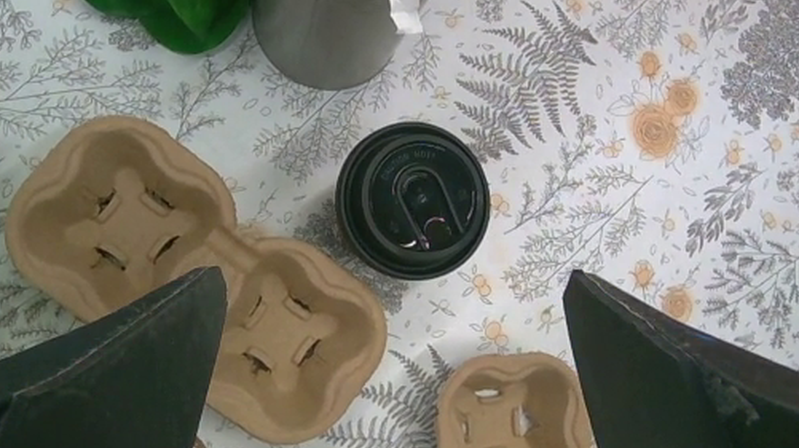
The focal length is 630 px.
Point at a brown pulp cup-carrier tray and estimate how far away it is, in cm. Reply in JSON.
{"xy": [120, 211], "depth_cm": 37.4}
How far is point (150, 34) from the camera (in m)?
0.411
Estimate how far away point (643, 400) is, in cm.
10.4
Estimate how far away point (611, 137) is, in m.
0.496
